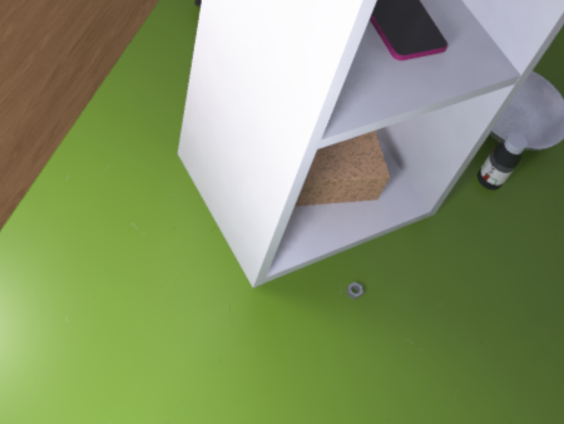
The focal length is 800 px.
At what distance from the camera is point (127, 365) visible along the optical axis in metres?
0.967

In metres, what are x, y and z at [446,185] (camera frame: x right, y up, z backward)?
(0.229, 0.038, -1.107)

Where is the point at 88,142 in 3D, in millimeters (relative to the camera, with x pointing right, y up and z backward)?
(-266, 96, -1126)

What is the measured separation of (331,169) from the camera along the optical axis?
1090 mm

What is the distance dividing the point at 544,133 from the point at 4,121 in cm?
124.3

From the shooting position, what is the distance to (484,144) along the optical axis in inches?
50.33

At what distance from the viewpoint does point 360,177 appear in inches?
43.04

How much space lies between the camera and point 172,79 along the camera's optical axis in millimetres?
1217

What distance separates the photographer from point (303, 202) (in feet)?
3.660

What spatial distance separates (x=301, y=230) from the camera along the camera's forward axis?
1.101 m

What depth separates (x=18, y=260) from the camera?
1012 millimetres

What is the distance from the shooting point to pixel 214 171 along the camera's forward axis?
1.042 metres

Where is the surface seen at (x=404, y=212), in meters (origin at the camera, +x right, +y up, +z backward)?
(0.177, -0.001, -1.153)
